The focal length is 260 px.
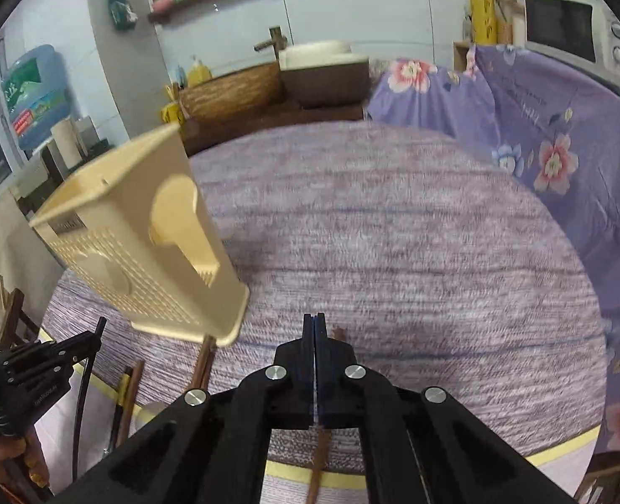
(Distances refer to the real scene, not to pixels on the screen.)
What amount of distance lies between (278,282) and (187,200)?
0.368 feet

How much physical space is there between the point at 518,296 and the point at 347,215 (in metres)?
0.192

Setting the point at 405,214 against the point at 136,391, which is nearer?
the point at 136,391

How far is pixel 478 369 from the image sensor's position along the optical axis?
0.138 meters

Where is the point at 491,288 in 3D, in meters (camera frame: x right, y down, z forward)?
(0.153, 0.030, 0.178)

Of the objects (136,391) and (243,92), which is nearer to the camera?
(136,391)

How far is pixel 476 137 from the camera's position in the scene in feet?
1.830

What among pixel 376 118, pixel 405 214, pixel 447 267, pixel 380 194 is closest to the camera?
pixel 447 267

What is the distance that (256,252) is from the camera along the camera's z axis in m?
0.260

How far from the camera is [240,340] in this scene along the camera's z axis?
194 mm

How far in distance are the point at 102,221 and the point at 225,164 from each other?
37.1 centimetres

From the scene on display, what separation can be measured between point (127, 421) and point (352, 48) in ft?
4.002

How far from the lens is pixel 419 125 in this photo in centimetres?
54.8

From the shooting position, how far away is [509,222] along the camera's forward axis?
0.223 metres

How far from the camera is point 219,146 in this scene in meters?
0.516

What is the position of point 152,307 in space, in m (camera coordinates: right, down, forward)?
(-0.118, 0.041, 0.164)

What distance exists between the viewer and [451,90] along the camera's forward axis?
50.1 centimetres

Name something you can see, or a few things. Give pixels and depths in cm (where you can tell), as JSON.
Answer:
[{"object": "purple floral cloth", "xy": [563, 161]}, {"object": "holder", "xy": [143, 245], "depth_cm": 10.8}, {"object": "brown chopstick", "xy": [313, 479]}]
